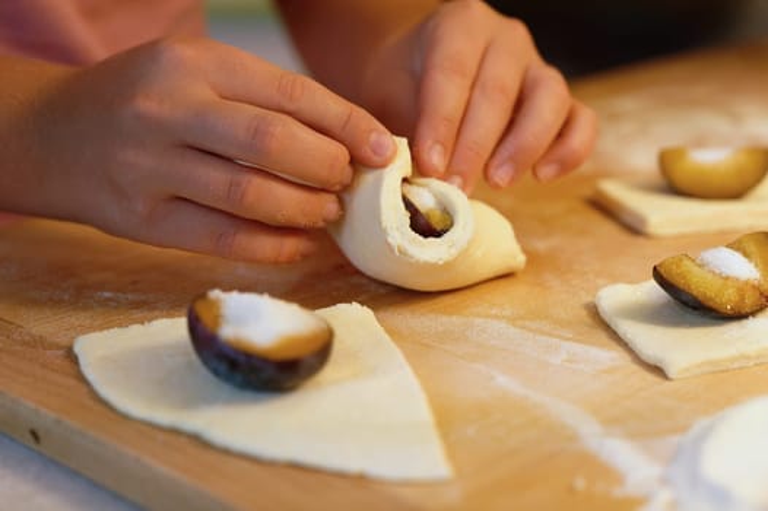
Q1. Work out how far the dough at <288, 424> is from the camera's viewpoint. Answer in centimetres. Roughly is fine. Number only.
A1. 45

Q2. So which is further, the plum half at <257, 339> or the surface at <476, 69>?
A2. surface at <476, 69>

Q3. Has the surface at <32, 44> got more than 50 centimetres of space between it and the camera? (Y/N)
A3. Y

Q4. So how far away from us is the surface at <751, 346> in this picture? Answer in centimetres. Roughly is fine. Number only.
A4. 50

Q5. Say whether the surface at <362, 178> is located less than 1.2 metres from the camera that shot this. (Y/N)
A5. Y

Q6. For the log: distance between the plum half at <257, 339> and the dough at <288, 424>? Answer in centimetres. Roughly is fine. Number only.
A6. 3

